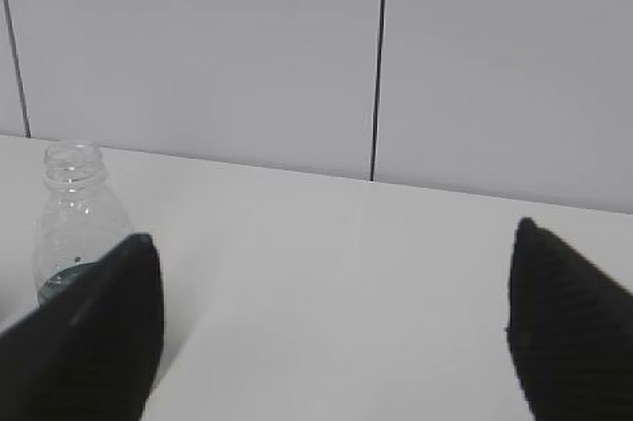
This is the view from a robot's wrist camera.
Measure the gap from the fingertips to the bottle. 29.0 cm
